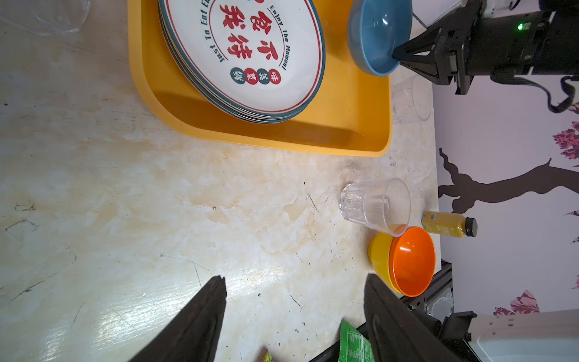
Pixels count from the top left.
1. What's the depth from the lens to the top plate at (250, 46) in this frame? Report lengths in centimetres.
24.3
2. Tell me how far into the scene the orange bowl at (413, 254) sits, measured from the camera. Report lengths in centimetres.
39.5
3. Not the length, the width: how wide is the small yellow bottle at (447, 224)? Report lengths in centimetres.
5.3
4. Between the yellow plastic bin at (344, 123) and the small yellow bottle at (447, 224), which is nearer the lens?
yellow plastic bin
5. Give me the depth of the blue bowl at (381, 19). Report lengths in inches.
11.9
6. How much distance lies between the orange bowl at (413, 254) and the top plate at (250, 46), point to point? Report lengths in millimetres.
437
